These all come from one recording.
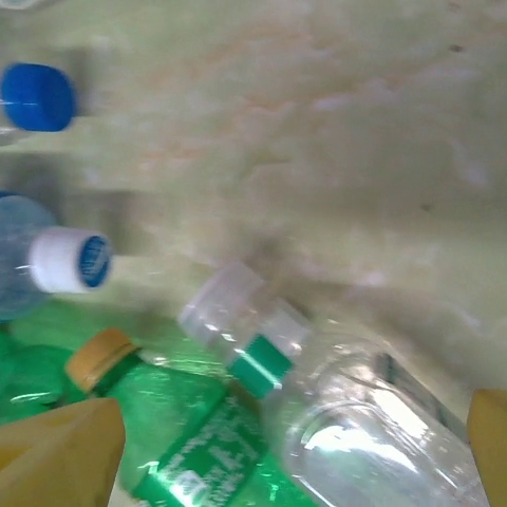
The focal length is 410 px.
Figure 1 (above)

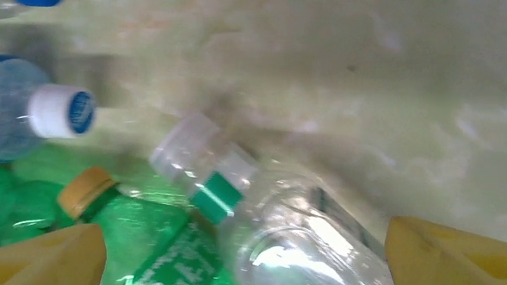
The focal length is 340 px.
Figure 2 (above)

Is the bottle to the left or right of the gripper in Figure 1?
left

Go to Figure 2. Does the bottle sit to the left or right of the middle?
left

